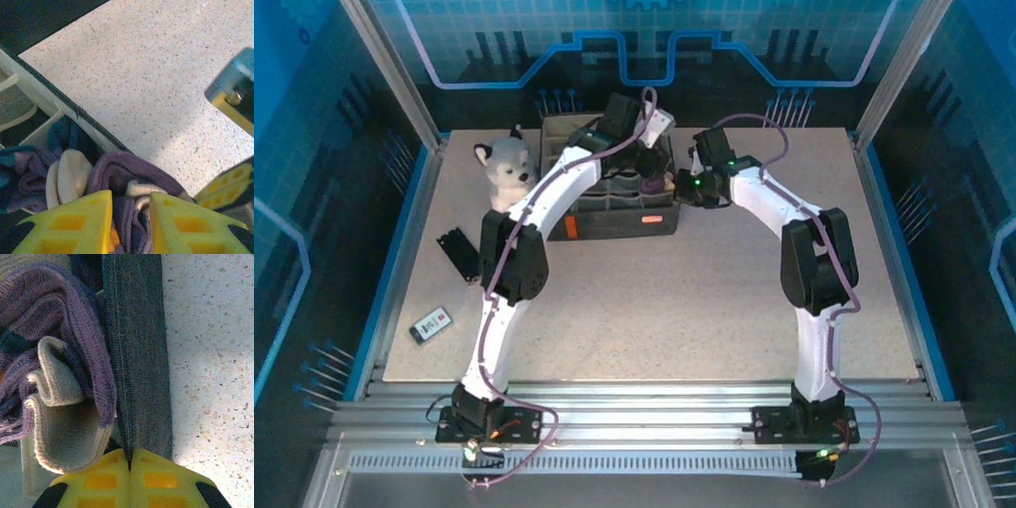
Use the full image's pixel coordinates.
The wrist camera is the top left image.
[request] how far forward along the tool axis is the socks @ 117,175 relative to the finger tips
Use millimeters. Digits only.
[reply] 51
